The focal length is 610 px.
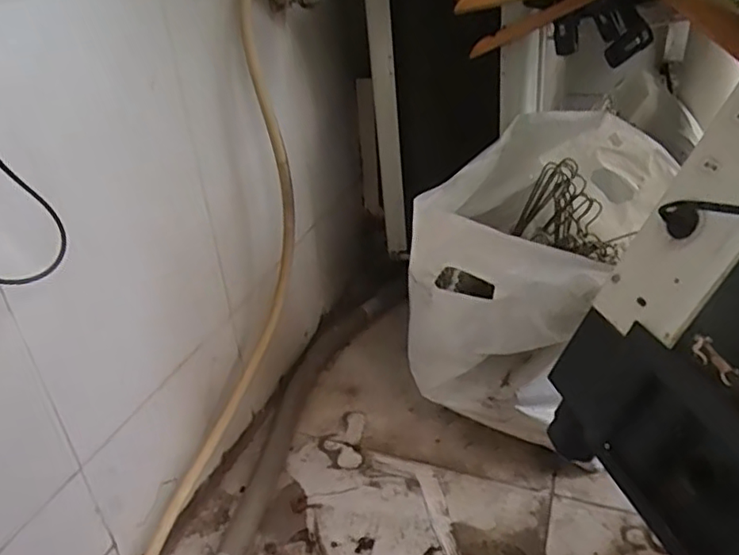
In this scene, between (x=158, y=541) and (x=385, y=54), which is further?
(x=385, y=54)

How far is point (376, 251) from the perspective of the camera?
1502mm

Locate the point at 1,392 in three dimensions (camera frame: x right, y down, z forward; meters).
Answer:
(-0.327, 0.103, 0.543)

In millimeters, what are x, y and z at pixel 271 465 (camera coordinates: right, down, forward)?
(-150, 287, 935)

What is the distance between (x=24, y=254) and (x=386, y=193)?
0.777m

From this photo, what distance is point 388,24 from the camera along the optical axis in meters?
1.026

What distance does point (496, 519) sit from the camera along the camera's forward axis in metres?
0.830

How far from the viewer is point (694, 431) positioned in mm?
482

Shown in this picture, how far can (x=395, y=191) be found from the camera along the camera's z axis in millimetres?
1173

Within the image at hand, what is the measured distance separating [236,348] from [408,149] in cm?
49.5

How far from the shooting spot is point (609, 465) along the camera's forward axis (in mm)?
542

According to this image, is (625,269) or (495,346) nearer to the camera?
(625,269)

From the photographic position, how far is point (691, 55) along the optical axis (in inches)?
46.18

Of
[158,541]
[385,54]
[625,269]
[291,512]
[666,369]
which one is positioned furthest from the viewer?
[385,54]

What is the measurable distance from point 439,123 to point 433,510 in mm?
653

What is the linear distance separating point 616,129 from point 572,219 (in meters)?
0.143

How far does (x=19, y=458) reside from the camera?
0.567 meters

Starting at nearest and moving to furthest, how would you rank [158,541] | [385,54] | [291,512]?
1. [158,541]
2. [291,512]
3. [385,54]

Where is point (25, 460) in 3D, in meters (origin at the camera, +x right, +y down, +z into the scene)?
(-0.323, 0.172, 0.574)

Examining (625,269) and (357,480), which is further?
(357,480)

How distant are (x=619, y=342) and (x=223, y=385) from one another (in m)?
0.590

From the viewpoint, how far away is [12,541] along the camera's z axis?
1.877 feet

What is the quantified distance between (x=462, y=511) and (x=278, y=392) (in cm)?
40.5
